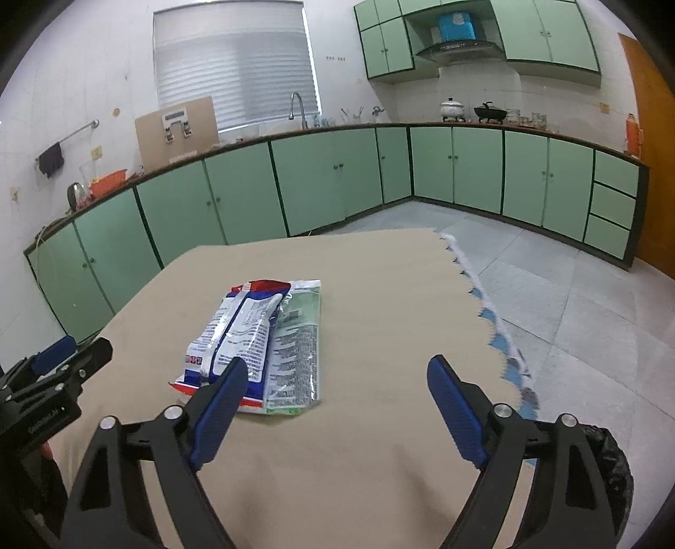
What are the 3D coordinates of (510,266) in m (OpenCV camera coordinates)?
(0.945, -0.115, 1.192)

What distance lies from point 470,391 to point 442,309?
17.6 cm

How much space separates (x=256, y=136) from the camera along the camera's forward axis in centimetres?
137.8

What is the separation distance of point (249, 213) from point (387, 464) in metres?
1.62

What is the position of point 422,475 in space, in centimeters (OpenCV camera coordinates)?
(5.2, 11.5, 12.2)

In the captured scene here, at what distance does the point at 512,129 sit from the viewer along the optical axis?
4.224ft

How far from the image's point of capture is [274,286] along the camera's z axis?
25.5cm

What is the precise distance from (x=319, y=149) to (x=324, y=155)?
0.06 m

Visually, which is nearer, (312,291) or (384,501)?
(384,501)

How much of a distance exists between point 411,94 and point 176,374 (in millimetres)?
3207

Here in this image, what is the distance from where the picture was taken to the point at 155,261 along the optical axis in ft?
4.11

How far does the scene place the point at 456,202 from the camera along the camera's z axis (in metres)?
2.02

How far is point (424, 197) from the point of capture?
229.0 centimetres

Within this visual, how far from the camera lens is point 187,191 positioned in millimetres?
1232

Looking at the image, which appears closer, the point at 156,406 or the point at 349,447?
the point at 349,447

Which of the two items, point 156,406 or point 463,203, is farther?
point 463,203

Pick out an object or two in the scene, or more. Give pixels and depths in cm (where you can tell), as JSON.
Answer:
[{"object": "black trash bin", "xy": [612, 460]}, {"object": "green wrapper", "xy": [298, 334], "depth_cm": 23.2}]

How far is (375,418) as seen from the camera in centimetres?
16.5
